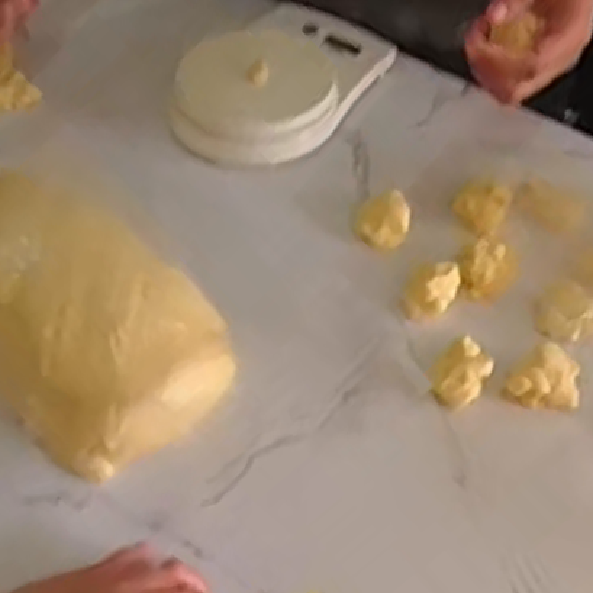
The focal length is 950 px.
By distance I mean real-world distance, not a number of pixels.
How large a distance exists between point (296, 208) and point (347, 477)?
0.235 metres

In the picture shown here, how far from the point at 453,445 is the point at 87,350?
23.3cm

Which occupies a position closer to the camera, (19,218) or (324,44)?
(19,218)

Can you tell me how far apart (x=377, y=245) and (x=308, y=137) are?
4.50 inches

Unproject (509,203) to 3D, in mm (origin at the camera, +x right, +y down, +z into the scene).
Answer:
(150, -65, 718)

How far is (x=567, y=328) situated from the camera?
64.8cm

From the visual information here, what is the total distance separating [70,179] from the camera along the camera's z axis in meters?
0.735

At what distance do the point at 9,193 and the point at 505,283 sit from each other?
349 mm

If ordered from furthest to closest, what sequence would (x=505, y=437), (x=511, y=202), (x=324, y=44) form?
(x=324, y=44) > (x=511, y=202) > (x=505, y=437)

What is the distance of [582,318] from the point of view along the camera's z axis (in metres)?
0.653

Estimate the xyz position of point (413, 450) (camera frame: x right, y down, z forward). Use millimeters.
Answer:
(71, 96, 593)

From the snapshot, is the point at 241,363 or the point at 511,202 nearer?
the point at 241,363

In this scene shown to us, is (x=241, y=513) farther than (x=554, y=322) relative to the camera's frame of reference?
No

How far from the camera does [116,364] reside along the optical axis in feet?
1.836

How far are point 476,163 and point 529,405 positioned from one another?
241 millimetres

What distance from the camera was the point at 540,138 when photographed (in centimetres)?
76.2

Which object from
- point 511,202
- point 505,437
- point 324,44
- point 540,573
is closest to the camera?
point 540,573

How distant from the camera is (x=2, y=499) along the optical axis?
21.62 inches

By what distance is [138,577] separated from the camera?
494 mm

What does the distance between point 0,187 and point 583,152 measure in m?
0.422

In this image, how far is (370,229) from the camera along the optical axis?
2.294 feet

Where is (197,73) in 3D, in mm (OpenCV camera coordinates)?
(-81, -179, 778)

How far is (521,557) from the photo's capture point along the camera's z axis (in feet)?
1.824
